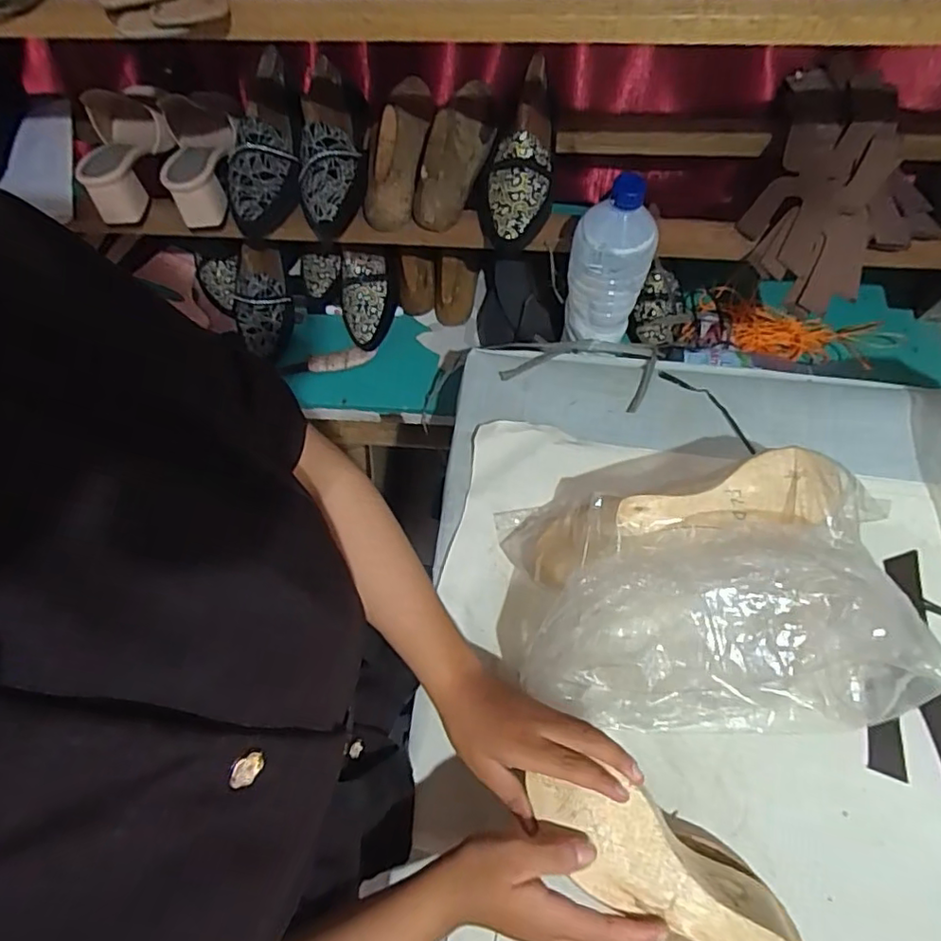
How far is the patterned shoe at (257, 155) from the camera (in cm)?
71.4
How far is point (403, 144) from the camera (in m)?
0.658
